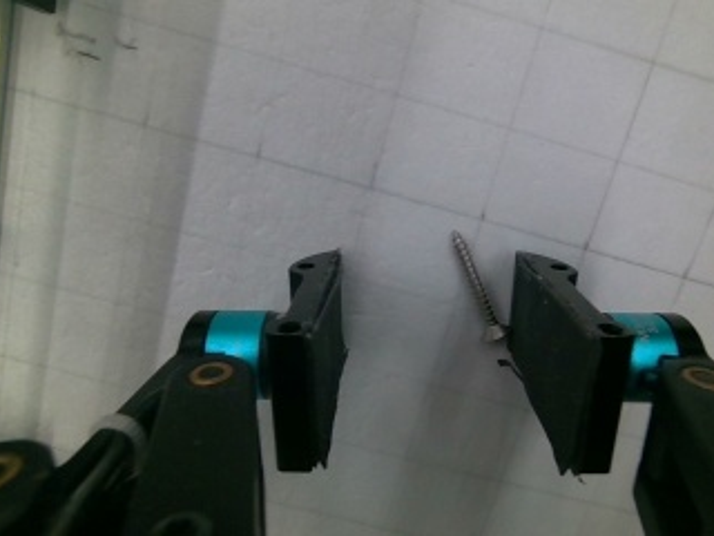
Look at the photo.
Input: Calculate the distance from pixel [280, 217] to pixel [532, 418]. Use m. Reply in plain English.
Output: I get 0.072 m.
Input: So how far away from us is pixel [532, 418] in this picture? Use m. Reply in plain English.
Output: Close to 0.109 m.
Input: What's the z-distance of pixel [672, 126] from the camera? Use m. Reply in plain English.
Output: Close to 0.094 m.
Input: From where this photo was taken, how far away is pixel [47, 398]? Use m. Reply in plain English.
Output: 0.113 m, roughly.
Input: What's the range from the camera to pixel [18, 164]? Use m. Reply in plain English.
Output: Around 0.102 m.
